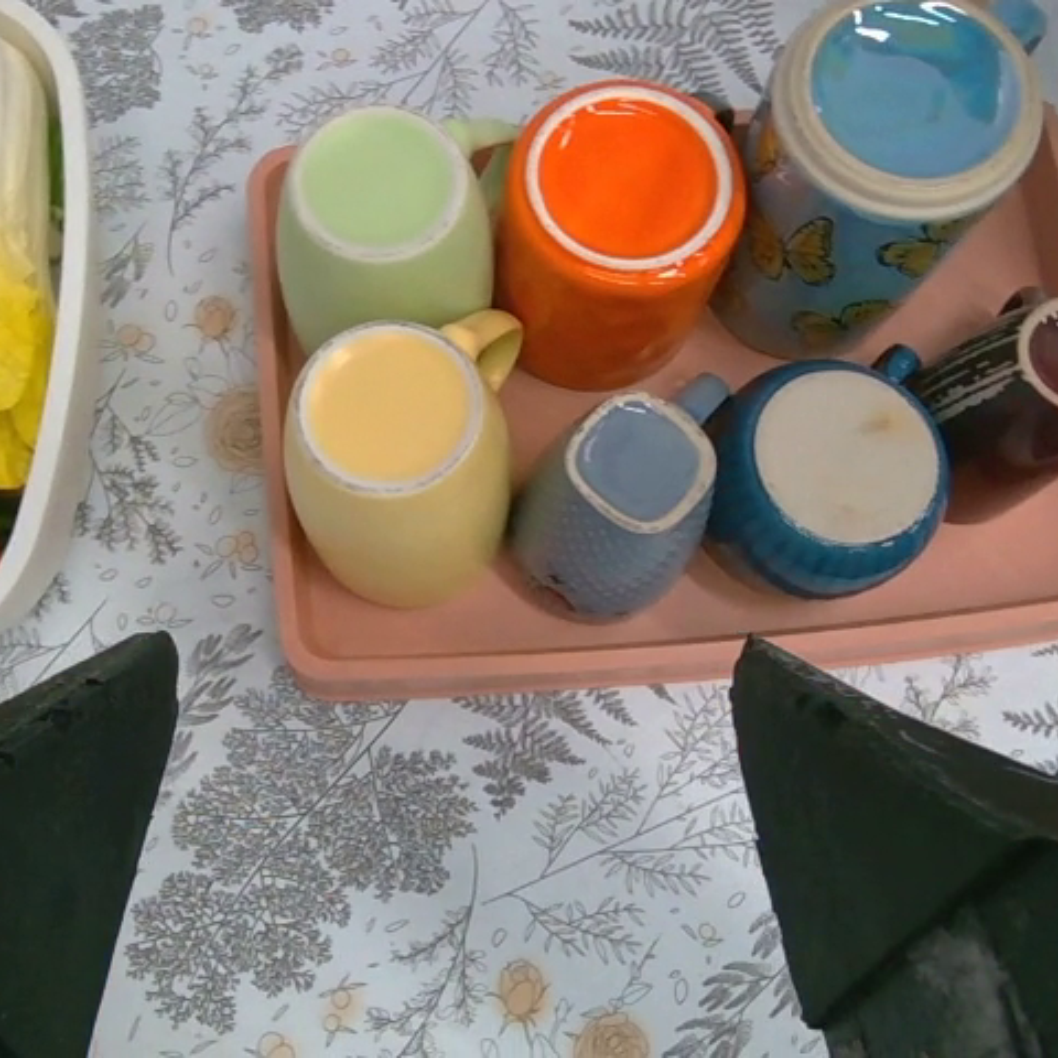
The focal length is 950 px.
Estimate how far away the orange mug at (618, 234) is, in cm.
34.7
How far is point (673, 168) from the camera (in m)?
0.321
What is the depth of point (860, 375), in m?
0.325
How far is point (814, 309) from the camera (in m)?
0.346
